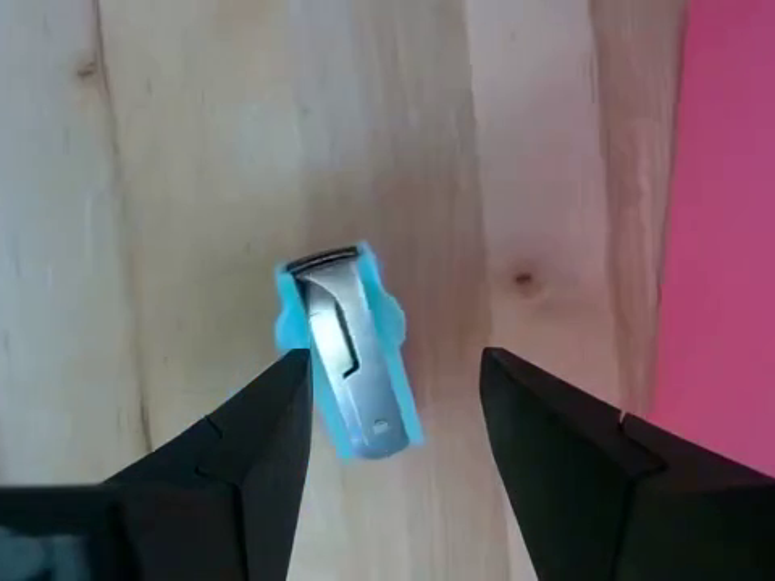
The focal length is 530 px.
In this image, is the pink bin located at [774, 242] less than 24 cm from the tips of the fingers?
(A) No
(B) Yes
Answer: (B)
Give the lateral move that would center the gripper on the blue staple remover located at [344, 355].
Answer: left: 1.4 cm
